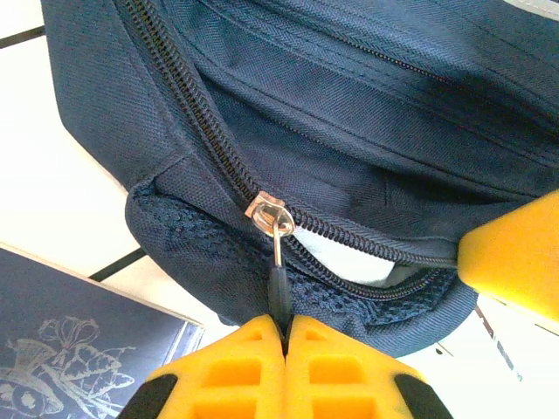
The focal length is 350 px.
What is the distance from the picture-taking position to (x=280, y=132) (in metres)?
0.148

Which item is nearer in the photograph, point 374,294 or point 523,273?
point 523,273

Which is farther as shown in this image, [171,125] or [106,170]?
[106,170]

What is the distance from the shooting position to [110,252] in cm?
13.7

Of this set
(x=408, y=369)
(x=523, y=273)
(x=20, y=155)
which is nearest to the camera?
(x=408, y=369)

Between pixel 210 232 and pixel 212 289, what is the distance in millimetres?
19

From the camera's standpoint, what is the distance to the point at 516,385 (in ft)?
0.590

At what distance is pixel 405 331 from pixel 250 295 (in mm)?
63

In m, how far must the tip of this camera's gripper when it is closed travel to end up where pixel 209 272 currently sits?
0.034

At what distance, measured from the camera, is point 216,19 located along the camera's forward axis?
143mm

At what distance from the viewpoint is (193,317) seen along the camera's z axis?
142mm

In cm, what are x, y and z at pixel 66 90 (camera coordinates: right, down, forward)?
(-7.5, -4.3, 12.1)

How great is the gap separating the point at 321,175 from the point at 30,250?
117 mm

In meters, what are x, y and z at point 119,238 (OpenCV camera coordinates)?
(-0.064, 0.011, 0.138)

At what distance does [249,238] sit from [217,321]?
4.8 cm

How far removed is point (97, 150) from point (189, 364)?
0.299ft

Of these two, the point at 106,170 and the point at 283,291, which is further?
the point at 106,170

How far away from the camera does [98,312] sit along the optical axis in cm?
13.1

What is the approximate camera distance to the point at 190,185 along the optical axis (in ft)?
0.376

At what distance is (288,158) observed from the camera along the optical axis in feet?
0.476

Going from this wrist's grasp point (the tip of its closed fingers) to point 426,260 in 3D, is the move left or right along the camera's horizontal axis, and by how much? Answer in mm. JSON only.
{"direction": "right", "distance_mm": 51}

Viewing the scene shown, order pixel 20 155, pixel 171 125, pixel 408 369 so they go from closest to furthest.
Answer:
1. pixel 408 369
2. pixel 171 125
3. pixel 20 155

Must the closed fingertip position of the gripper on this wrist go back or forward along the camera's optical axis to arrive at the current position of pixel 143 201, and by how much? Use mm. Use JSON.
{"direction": "forward", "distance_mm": 23}

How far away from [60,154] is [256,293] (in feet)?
0.319

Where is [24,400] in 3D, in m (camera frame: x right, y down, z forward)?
(-0.090, 0.067, 0.121)

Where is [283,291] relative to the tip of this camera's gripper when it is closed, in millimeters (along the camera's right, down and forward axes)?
(0, -12, 0)

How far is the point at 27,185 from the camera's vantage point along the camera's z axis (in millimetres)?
132
